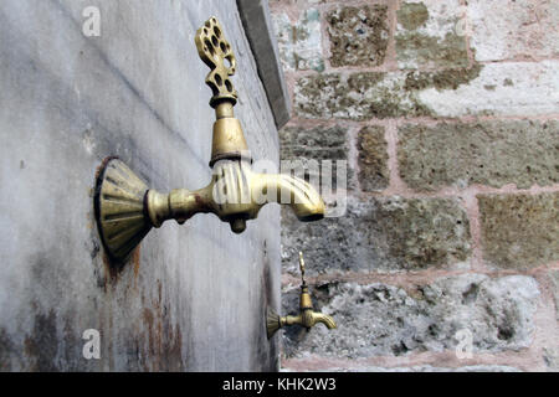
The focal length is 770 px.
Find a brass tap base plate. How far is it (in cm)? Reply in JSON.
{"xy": [121, 209], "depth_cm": 54.1}
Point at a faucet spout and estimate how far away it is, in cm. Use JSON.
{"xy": [236, 197], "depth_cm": 55.0}
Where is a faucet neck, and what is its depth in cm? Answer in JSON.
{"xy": [227, 135], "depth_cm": 58.2}
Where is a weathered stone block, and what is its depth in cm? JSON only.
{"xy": [419, 316], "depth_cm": 156.1}
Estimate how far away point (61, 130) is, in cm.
49.3
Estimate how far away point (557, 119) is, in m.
1.662
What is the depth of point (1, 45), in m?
0.442
